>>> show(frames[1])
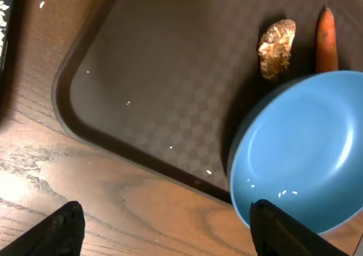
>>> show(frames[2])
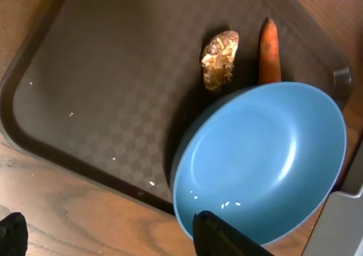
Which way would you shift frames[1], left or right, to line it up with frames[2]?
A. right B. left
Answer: B.
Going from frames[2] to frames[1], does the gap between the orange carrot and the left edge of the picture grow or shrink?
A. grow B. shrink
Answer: A.
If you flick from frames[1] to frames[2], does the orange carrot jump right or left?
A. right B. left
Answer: B.
